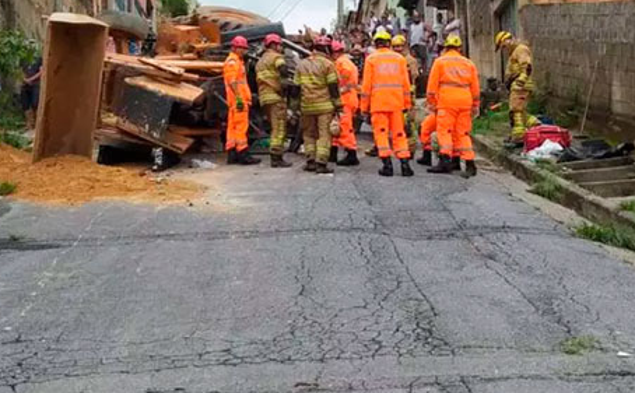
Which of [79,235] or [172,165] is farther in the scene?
[172,165]

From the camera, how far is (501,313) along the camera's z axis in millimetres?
5081

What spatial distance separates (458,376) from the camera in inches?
162

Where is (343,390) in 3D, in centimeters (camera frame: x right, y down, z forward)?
(11, 86, 397)

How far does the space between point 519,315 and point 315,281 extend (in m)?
1.34

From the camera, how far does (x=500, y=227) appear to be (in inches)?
298

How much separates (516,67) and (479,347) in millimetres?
8619

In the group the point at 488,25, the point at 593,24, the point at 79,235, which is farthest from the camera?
the point at 488,25

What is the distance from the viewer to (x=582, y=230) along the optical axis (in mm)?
7608

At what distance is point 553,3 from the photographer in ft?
51.3

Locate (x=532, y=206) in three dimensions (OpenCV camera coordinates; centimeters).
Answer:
(212, 9, 881)

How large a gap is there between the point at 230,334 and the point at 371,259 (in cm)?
181

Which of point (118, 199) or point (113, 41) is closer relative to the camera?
point (118, 199)

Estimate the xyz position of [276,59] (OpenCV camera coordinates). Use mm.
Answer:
(-542, -1799, 11423)

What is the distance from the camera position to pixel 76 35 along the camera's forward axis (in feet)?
35.2

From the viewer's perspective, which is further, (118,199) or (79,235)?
(118,199)

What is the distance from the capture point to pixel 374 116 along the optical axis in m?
10.6

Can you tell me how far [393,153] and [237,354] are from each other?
6.54m

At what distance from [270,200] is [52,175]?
2926mm

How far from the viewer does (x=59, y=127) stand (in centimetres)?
1098

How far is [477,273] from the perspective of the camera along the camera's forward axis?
601cm

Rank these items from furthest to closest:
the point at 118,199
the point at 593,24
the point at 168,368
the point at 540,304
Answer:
the point at 593,24, the point at 118,199, the point at 540,304, the point at 168,368

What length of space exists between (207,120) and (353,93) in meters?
2.08
